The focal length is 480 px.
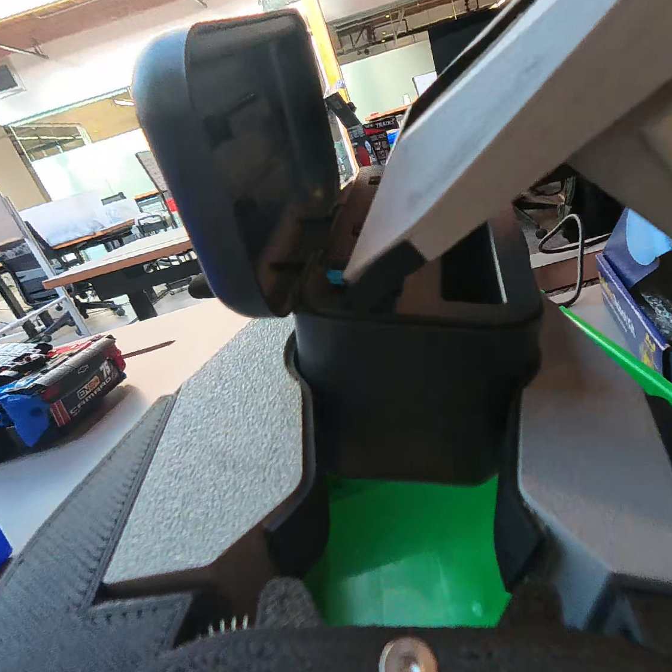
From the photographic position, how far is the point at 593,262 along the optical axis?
0.595 meters

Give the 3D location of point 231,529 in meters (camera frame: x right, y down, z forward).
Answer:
(-0.013, 0.027, 0.071)

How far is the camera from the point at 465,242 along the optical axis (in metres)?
0.121

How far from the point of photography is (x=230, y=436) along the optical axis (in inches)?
3.40

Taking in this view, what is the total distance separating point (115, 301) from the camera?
15.896 ft

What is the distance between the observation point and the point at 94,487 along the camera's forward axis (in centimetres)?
8.1

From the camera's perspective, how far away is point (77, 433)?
0.448m

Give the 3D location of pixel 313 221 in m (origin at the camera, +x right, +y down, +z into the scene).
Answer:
(-0.003, -0.024, 0.101)

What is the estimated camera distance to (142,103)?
70 millimetres

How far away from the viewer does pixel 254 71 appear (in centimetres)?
8.5

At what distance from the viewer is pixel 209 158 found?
7.2 centimetres

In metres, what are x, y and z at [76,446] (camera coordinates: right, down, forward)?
(-0.198, 0.087, 0.425)
